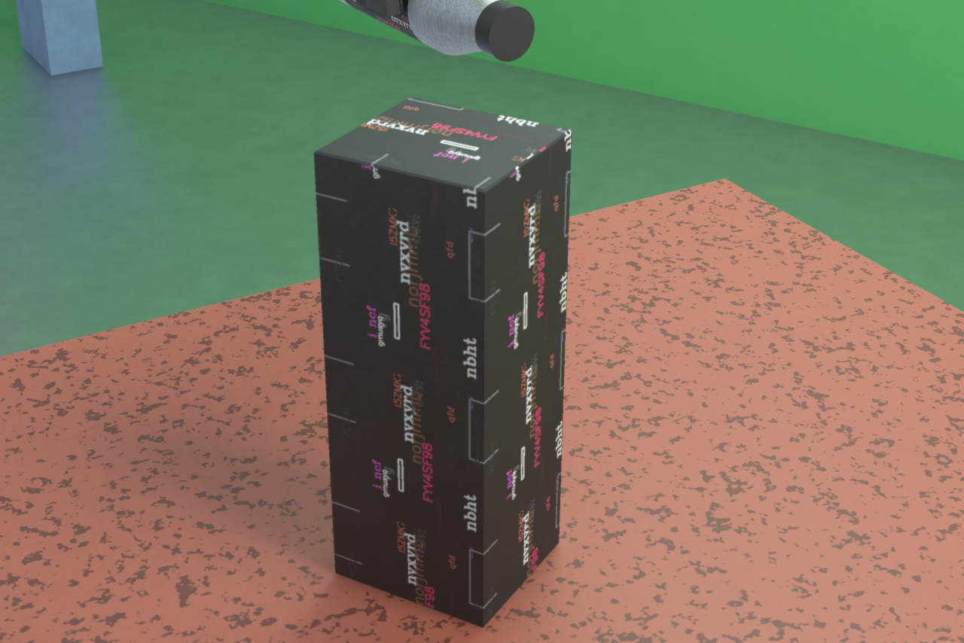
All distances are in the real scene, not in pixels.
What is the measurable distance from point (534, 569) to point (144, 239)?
214.0 cm

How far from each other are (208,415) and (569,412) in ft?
0.598

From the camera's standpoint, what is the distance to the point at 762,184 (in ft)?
9.656

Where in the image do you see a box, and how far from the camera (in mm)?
(444, 350), 607 mm

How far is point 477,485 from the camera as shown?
2.058ft

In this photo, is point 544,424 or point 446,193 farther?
point 544,424

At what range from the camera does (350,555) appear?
0.682 m

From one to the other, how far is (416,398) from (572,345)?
25.9cm

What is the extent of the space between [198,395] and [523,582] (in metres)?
0.226

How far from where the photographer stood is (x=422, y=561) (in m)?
0.661

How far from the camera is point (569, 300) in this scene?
91.8 centimetres

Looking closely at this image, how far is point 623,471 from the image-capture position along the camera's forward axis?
2.502 ft

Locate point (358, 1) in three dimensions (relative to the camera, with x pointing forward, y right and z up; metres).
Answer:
(0.921, -0.071, 0.185)

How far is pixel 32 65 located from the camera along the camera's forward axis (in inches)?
138.29

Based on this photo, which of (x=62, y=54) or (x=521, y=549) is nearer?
(x=521, y=549)

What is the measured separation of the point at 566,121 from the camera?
322.1cm

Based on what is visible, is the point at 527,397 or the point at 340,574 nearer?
the point at 527,397

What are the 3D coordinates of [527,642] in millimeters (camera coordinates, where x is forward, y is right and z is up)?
(652, 19, -131)
